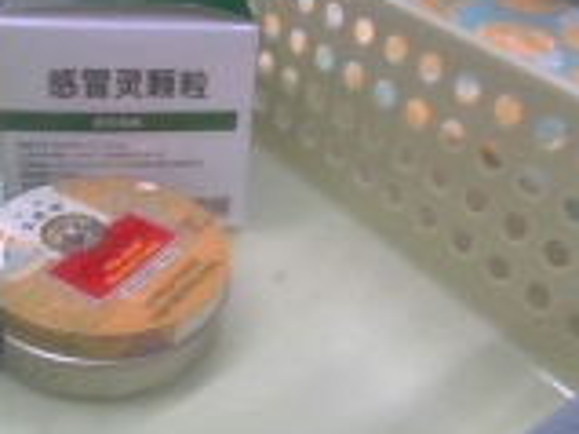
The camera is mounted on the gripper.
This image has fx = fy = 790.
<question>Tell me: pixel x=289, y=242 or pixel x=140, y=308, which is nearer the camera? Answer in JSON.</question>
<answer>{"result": "pixel x=140, y=308"}</answer>
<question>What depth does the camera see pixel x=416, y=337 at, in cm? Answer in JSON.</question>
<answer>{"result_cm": 24.4}</answer>
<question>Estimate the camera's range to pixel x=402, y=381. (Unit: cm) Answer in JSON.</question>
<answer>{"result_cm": 22.9}</answer>
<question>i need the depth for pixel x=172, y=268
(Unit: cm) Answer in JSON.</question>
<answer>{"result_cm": 21.8}</answer>
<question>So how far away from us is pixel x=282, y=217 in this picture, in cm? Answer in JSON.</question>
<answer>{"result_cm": 28.2}</answer>
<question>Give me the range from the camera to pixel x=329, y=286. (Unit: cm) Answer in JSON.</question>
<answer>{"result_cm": 25.6}</answer>
